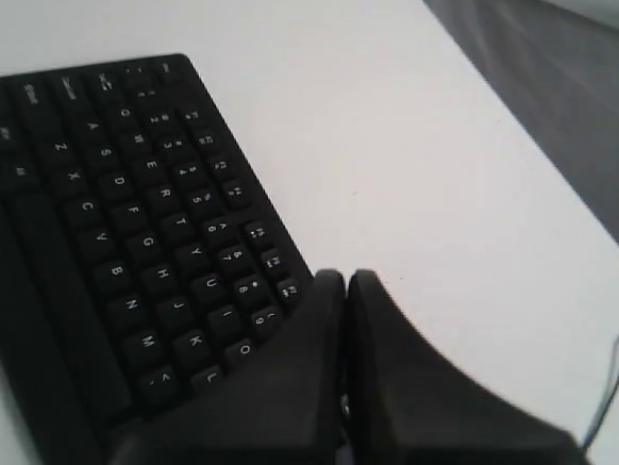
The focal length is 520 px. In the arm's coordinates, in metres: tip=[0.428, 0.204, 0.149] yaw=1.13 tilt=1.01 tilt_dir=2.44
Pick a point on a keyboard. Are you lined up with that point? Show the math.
Keyboard: at (152, 265)
Where the gripper would land if it went straight down: (200, 445)
Offset right in the picture ≈ -0.039 m
Offset up in the picture ≈ 0.076 m
Picture right, in the arm's axes = (cos(yaw), sin(yaw)) = (cos(1.13), sin(1.13)) = (0.427, 0.904)
Picture up, in the arm's axes = (-sin(yaw), cos(yaw)) = (-0.904, 0.427)
Move = offset right × picture right + offset up × picture up = -0.039 × (0.427, 0.904) + 0.076 × (-0.904, 0.427) = (-0.085, -0.003) m
Goal = tip + move = (0.428, 0.204) + (-0.085, -0.003) = (0.343, 0.201) m
Length of the move = √((-0.085)² + (-0.003)²) = 0.085 m
Lined up (within 0.02 m)? 0.085 ≥ 0.02, so no
